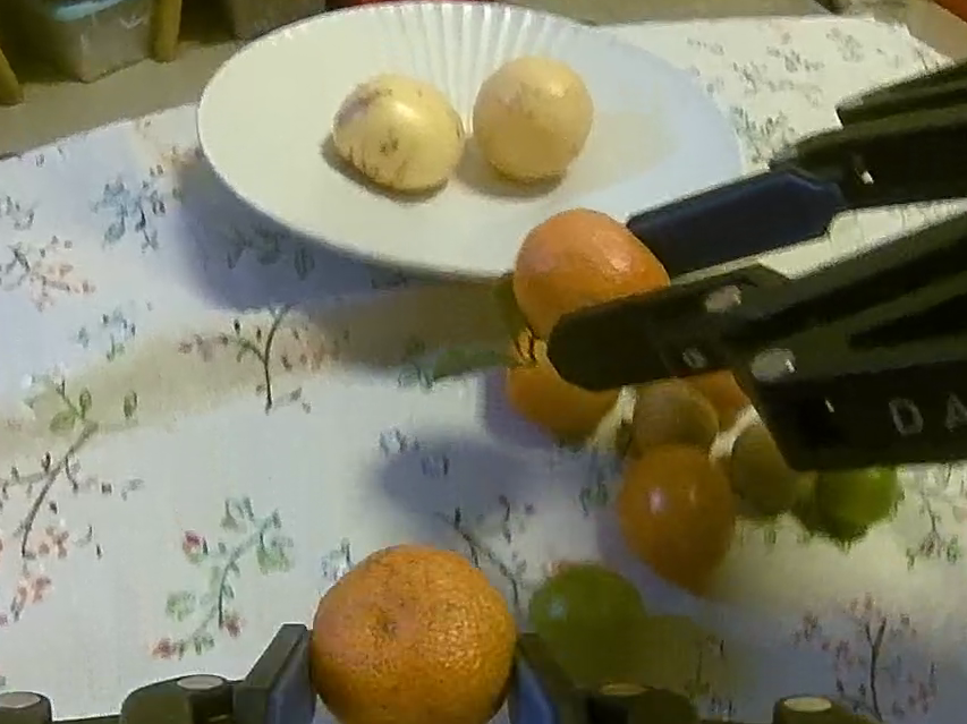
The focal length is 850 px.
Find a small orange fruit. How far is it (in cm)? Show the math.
Location: (413, 638)
Opposite edges: (335, 716), (491, 584)
Size in pixels = √((491 - 335)² + (716 - 584)²) = 204 px
Real size ≈ 3.6 cm
Distance = focal length · real size / size in pixels = 850 · 3.6 / 204 = 15.0 cm
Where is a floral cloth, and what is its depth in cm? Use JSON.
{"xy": [48, 423], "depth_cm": 24.6}
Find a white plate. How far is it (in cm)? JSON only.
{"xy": [664, 142], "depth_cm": 32.2}
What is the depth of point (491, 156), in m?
0.32
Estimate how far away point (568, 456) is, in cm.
25.6
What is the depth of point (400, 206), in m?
0.32
